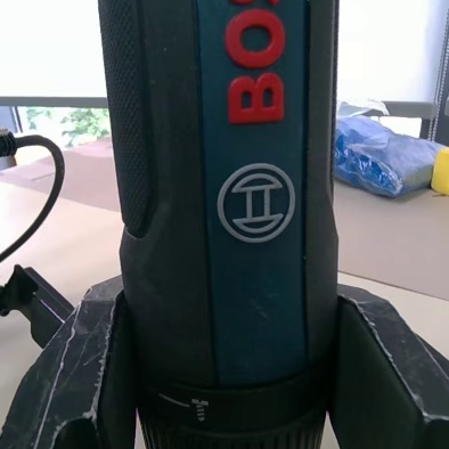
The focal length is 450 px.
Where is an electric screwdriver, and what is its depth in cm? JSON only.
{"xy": [220, 55], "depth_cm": 6.0}
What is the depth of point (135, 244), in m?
0.071
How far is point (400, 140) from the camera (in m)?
0.539
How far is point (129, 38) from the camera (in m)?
0.062
